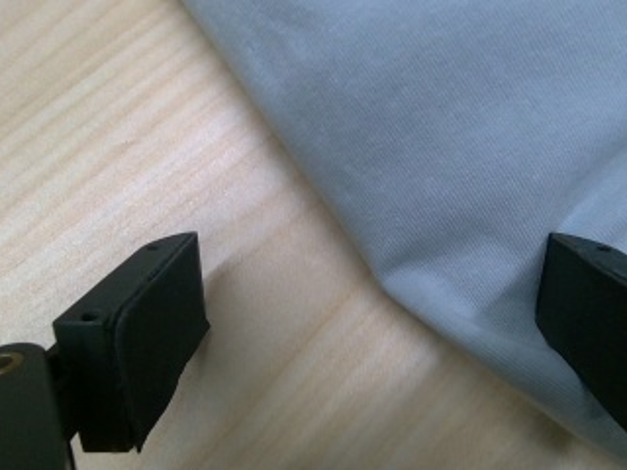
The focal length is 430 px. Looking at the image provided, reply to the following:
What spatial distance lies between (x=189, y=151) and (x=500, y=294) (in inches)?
3.32

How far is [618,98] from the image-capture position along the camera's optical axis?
9.0 centimetres

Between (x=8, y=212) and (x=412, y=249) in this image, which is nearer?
(x=412, y=249)

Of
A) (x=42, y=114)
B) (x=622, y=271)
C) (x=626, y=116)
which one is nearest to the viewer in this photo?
(x=622, y=271)

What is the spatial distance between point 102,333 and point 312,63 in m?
0.065

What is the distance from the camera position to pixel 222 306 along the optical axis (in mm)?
102

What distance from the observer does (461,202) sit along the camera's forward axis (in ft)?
0.285

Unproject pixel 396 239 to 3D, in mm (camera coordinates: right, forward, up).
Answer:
(17, 88, -1)

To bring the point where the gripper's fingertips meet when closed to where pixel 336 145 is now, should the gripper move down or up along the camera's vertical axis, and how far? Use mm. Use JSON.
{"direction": "up", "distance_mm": 27}

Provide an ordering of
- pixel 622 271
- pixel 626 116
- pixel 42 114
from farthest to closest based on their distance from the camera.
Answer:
pixel 42 114 > pixel 626 116 > pixel 622 271

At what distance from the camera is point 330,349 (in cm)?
9.9

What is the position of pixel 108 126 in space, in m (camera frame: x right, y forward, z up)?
(-0.055, 0.117, 0.029)

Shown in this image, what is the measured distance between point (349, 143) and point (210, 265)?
0.045 metres

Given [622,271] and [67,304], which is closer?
[622,271]

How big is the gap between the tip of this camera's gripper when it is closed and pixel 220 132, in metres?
0.053

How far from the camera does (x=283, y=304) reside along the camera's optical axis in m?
0.102

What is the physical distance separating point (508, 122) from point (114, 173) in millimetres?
96

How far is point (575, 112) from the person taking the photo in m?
0.090

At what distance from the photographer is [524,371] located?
0.083 m

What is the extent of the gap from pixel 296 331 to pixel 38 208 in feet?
0.240

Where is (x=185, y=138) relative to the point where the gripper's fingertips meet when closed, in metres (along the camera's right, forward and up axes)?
(-0.049, 0.002, 0.033)

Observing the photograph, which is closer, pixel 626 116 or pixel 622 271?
pixel 622 271

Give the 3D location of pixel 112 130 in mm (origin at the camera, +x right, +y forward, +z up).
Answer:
(-54, 117, 28)

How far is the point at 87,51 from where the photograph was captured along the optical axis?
0.124 metres

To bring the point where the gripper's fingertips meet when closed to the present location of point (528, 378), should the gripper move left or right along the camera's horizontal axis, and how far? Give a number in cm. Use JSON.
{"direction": "right", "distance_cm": 2.8}

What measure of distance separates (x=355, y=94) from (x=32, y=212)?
0.086m

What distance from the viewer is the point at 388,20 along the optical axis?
0.285 feet
